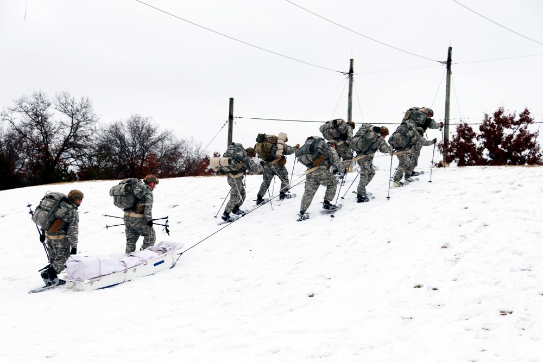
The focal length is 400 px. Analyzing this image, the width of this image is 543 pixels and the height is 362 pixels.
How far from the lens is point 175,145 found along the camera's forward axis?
173ft

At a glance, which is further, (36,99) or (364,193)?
(36,99)

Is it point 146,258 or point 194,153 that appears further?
point 194,153

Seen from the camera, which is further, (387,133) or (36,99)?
(36,99)

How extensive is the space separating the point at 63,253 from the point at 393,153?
9.26 metres

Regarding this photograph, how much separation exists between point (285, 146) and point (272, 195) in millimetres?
2024

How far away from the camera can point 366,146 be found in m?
11.5

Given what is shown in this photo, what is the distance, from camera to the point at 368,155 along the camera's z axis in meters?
11.5

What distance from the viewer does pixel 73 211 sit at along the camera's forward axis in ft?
29.3

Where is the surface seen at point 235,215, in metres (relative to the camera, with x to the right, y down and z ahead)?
(-1.13, 1.09, 12.61)

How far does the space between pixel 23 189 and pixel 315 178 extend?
54.3 feet

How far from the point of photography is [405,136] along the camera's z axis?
11.9 m

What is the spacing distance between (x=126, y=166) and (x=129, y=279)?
3973cm

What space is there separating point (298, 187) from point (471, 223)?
7468mm

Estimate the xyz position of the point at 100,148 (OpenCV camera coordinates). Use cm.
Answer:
(-1870, -350, 4328)

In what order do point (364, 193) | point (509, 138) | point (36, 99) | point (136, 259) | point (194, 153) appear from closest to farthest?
point (136, 259)
point (364, 193)
point (509, 138)
point (36, 99)
point (194, 153)

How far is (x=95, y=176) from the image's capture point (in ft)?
128

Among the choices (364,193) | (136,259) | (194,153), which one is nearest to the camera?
(136,259)

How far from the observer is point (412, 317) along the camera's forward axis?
5.57 metres

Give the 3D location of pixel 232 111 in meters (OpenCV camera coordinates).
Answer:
(-2.17, -3.83, 21.86)

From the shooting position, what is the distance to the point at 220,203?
14.5 metres

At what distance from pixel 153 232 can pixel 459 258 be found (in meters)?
6.89

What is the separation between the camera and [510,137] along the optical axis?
17.9 meters
